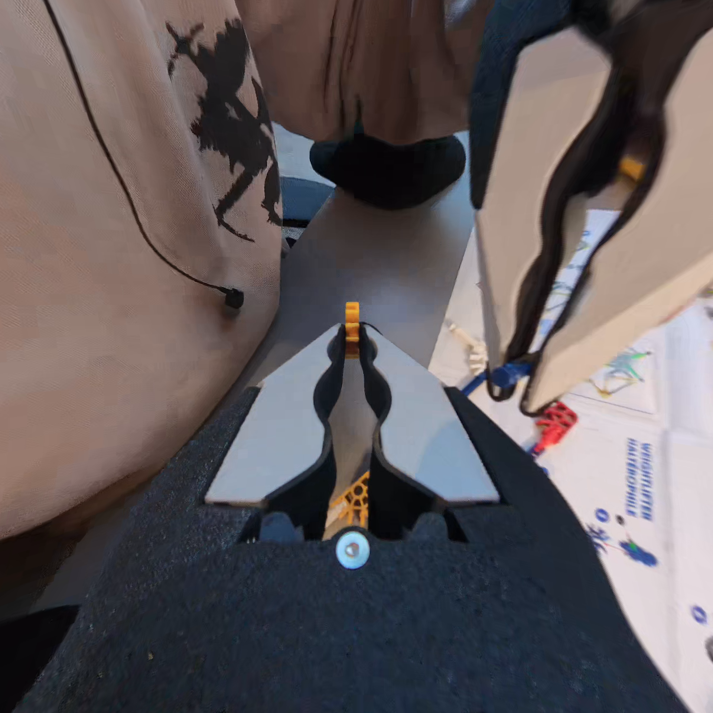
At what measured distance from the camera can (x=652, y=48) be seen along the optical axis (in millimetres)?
74

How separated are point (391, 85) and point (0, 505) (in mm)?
363

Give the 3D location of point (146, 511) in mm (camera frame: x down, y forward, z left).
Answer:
(32, 61, 43)

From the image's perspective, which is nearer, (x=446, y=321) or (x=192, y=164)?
(x=192, y=164)

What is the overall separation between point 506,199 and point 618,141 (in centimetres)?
3.6

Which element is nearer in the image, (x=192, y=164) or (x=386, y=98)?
(x=192, y=164)

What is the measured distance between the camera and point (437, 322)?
0.24m

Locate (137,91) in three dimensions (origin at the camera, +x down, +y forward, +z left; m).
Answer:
(-0.135, 0.153, 0.112)

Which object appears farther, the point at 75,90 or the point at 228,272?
the point at 228,272

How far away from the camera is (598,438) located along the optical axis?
0.18 metres

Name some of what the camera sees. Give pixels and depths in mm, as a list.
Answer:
- table (366,262): 279 mm
- blue rod (507,374): 89 mm
- yellow connector (352,320): 143 mm

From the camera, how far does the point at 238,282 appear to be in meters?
0.23

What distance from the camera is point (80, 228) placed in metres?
0.15

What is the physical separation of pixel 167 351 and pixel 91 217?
3.15 inches

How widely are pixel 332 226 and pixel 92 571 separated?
0.33 meters

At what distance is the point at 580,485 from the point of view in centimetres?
17.3

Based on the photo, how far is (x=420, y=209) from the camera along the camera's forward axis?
30.1 centimetres

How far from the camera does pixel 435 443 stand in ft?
0.25
